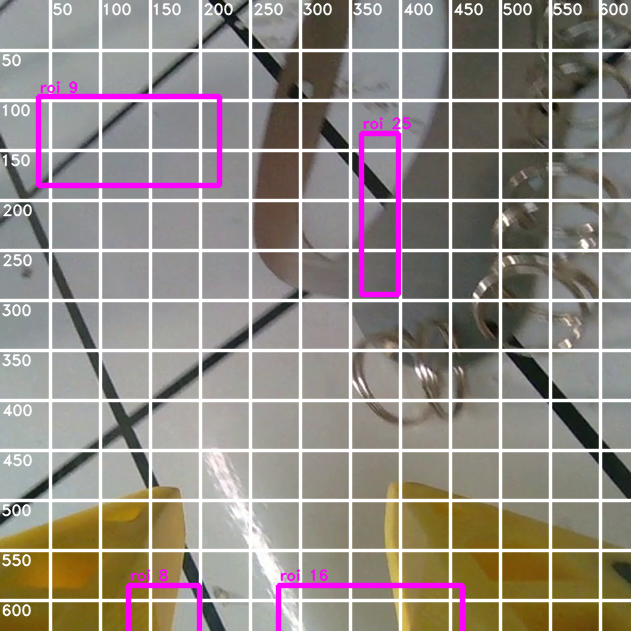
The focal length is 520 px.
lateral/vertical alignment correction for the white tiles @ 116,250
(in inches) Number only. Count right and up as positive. [-2.2, 0.6]
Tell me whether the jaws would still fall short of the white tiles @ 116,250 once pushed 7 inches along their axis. No.
